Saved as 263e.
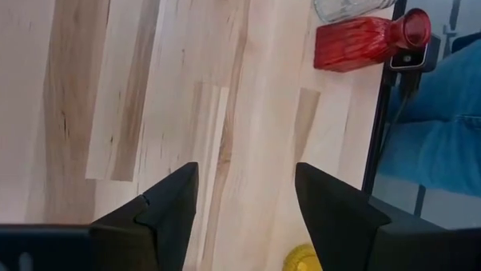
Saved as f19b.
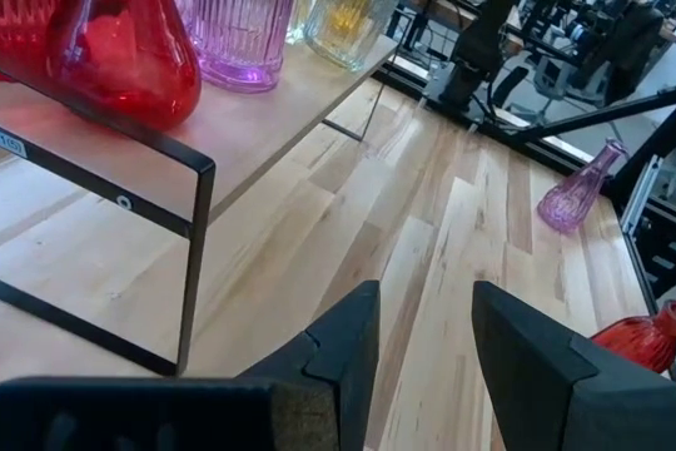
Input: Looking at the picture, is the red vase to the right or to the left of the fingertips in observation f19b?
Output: right
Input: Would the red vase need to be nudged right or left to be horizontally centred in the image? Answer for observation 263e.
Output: left
